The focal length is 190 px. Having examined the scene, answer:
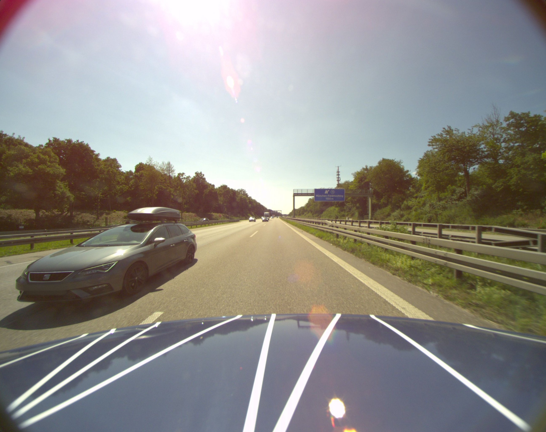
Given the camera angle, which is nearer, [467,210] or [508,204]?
[508,204]

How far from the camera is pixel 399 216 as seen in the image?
4110 cm

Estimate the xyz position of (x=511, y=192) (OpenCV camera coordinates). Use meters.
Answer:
(29.59, -3.22, 23.87)

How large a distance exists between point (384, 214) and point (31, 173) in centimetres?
6639

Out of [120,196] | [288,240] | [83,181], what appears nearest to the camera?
[288,240]

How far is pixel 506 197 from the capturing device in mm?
24151

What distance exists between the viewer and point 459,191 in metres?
31.2

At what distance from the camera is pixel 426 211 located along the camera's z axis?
1404 inches

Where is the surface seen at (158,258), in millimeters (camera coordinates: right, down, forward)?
(-2828, 996, 4684)

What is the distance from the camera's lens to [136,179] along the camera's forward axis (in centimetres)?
5940

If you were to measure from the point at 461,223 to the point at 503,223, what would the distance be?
5269mm

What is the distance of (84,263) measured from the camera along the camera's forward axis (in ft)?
12.1

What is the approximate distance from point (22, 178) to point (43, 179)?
2.17 m

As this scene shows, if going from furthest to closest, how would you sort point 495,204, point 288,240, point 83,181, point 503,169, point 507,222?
1. point 83,181
2. point 495,204
3. point 503,169
4. point 507,222
5. point 288,240

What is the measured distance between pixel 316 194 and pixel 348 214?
29988 millimetres

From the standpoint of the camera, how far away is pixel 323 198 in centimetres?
5010

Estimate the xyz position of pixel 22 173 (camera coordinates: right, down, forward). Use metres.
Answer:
(-34.78, -6.17, 26.54)

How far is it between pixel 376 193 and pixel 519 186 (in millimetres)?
35879

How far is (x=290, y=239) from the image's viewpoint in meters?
13.0

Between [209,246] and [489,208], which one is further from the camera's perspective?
[489,208]

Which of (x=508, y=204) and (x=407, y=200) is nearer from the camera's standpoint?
(x=508, y=204)

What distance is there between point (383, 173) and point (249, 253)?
51026 mm

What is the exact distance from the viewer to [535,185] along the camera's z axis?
71.8ft
